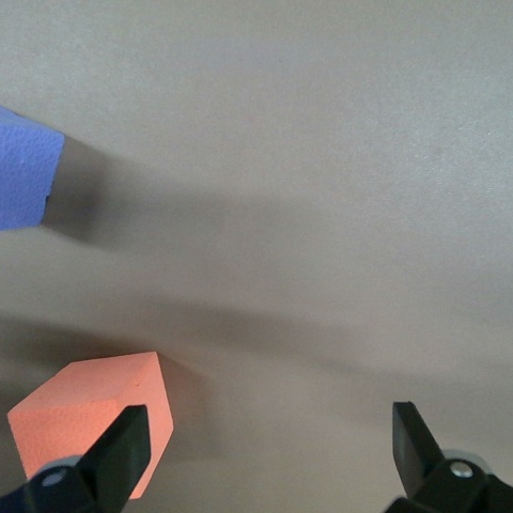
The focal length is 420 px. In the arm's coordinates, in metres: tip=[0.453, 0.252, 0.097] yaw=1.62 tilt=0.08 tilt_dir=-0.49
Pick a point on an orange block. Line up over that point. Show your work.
Orange block: pixel (56, 424)
Where the gripper would land: (287, 323)
Error right in the image ≈ -0.116 m
Error up in the image ≈ -0.032 m
Image right, in the arm's axes = (cos(yaw), sin(yaw)) = (cos(1.62), sin(1.62)) = (-0.049, 0.999)
Image up, in the arm's axes = (-sin(yaw), cos(yaw)) = (-0.999, -0.049)
Move = error right × image right + error up × image up = -0.116 × (-0.049, 0.999) + (-0.032) × (-0.999, -0.049) = (0.038, -0.114) m
New position = tip + move = (0.453, 0.252) + (0.038, -0.114) = (0.491, 0.138) m
Length of the move = √(0.038² + (-0.114)²) = 0.120 m
Lined up before moving (within 0.02 m)? 0.120 ≥ 0.02, so no
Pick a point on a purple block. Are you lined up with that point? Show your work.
Purple block: pixel (5, 152)
Where the gripper would land: (287, 323)
Error right in the image ≈ -0.134 m
Error up in the image ≈ 0.105 m
Image right, in the arm's axes = (cos(yaw), sin(yaw)) = (cos(1.62), sin(1.62)) = (-0.049, 0.999)
Image up, in the arm's axes = (-sin(yaw), cos(yaw)) = (-0.999, -0.049)
Move = error right × image right + error up × image up = -0.134 × (-0.049, 0.999) + 0.105 × (-0.999, -0.049) = (-0.098, -0.139) m
New position = tip + move = (0.453, 0.252) + (-0.098, -0.139) = (0.355, 0.113) m
Length of the move = √((-0.098)² + (-0.139)²) = 0.170 m
Lined up (within 0.02 m)? 0.170 ≥ 0.02, so no
